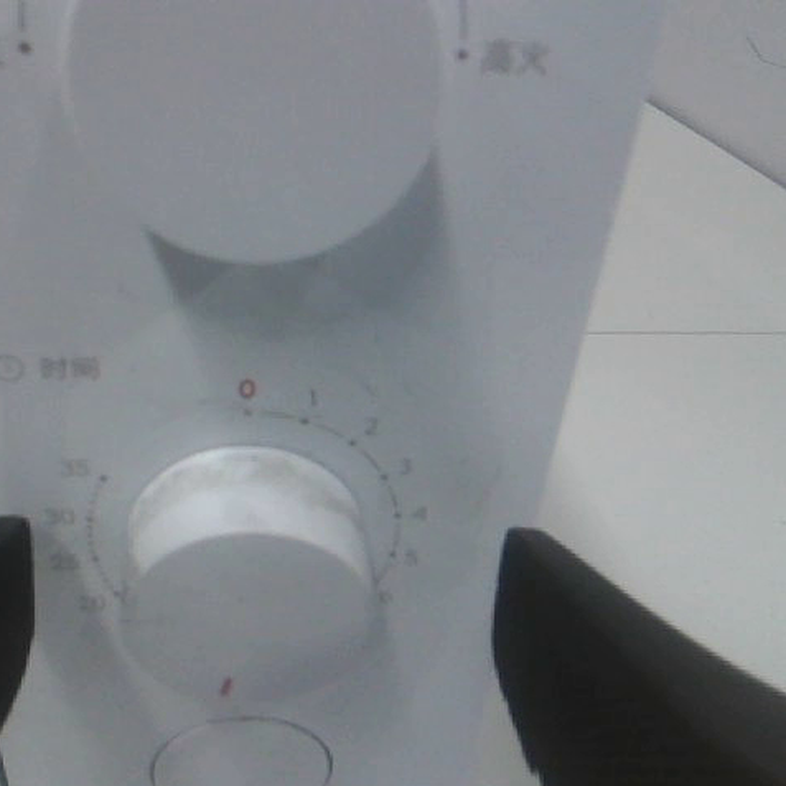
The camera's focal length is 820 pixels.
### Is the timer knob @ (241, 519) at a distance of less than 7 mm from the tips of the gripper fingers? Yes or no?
No.

